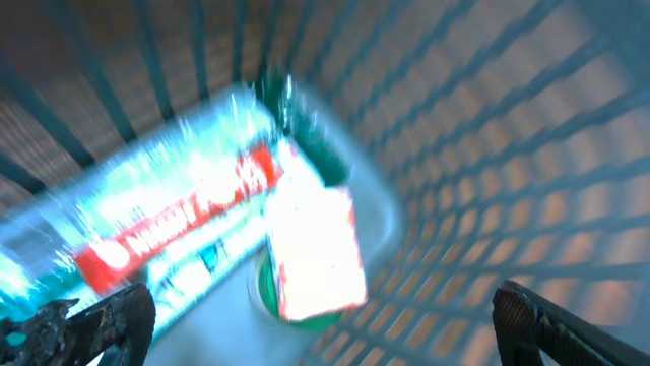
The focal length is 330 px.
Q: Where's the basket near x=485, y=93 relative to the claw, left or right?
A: right
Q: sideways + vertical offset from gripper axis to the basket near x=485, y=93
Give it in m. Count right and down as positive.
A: 0.113, -0.028
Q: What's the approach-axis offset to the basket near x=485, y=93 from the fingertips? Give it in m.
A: 0.165
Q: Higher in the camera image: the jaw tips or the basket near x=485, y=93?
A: the basket near x=485, y=93
